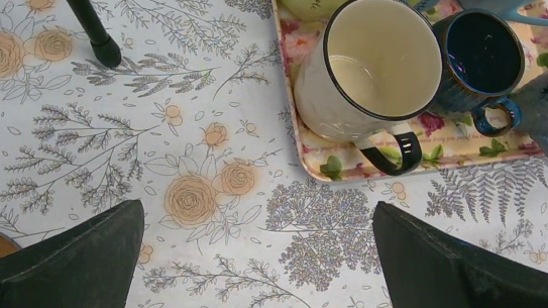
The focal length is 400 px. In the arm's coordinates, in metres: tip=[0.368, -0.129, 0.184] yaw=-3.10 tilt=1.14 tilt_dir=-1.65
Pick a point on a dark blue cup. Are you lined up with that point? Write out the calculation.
Dark blue cup: at (482, 52)
Where the gripper would land if lowered straight down: (208, 238)
Offset right in the image ≈ 0.222 m
Offset up in the image ≈ 0.156 m
Image right, in the arm's axes = (cos(yaw), sin(yaw)) = (cos(-3.10), sin(-3.10)) = (-0.999, -0.042)
Image up, in the arm's axes = (-sin(yaw), cos(yaw)) = (0.042, -0.999)
Move = offset right * image right + offset up * image up = 0.222 * (-0.999, -0.042) + 0.156 * (0.042, -0.999) = (-0.215, -0.165) m
Target = tip + move = (0.368, -0.129) + (-0.215, -0.165) = (0.153, -0.294) m
Length of the move = sqrt((-0.215)^2 + (-0.165)^2) = 0.271 m
Lined up (within 0.02 m)? 0.271 >= 0.02, so no
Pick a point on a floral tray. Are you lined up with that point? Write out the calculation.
Floral tray: at (450, 142)
Where the gripper would land if lowered straight down: (208, 238)
Offset right in the image ≈ 0.218 m
Offset up in the image ≈ 0.089 m
Image right, in the arm's axes = (cos(yaw), sin(yaw)) = (cos(-3.10), sin(-3.10)) = (-0.999, -0.042)
Image up, in the arm's axes = (-sin(yaw), cos(yaw)) = (0.042, -0.999)
Move = offset right * image right + offset up * image up = 0.218 * (-0.999, -0.042) + 0.089 * (0.042, -0.999) = (-0.214, -0.098) m
Target = tip + move = (0.368, -0.129) + (-0.214, -0.098) = (0.154, -0.227) m
Length of the move = sqrt((-0.214)^2 + (-0.098)^2) = 0.235 m
Lined up (within 0.02 m)? 0.235 >= 0.02, so no
